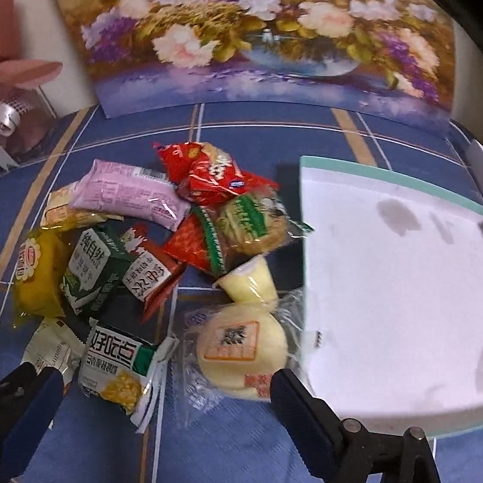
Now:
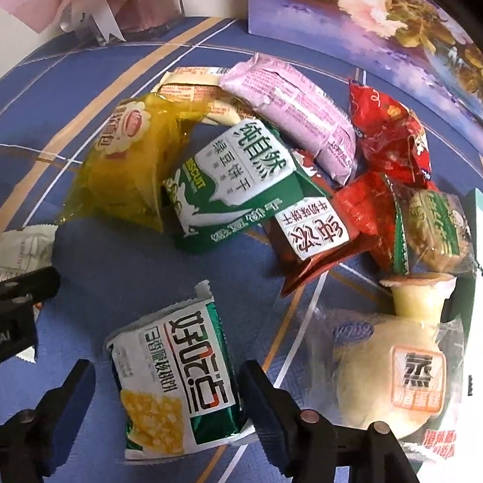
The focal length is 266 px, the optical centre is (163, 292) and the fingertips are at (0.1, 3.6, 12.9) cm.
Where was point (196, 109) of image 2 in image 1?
[71, 222]
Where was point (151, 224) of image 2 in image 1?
[60, 314]
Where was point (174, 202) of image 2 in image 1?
[66, 297]
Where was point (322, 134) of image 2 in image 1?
[145, 206]
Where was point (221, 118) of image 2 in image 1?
[87, 221]
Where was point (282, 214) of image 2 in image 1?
[124, 278]
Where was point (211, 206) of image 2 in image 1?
[80, 293]
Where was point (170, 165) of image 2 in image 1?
[62, 271]
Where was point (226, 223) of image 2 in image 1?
[93, 299]
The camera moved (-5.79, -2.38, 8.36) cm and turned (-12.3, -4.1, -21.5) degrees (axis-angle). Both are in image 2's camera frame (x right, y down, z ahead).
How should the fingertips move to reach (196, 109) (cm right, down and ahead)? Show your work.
In image 1: (71, 222)
Lens distortion: too large to triangulate
Depth ≈ 14.5 cm
Right of the camera ≈ 2.2 cm
Down from the camera ≈ -12.2 cm
Offset = (right, down, depth) - fingertips = (2.2, -12.2, 14.5) - (0.1, 3.6, 12.9) = (2.1, -15.8, 1.6) cm
Is that point where the fingertips would close? no
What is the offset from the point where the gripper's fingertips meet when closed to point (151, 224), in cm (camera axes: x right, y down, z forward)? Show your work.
In image 1: (60, 314)
Lens distortion: too large to triangulate
Depth ≈ 13.9 cm
Right of the camera = (x - centre x) * depth / focal length = (151 - 163) * 13.9 / 266 = -0.6 cm
Down from the camera = (y - centre y) * depth / focal length = (224 - 292) * 13.9 / 266 = -3.6 cm
Offset = (right, down, depth) - fingertips = (-0.6, -3.6, 13.9) - (0.1, 3.6, 12.9) = (-0.7, -7.2, 1.0) cm
Is that point where the fingertips would close? no
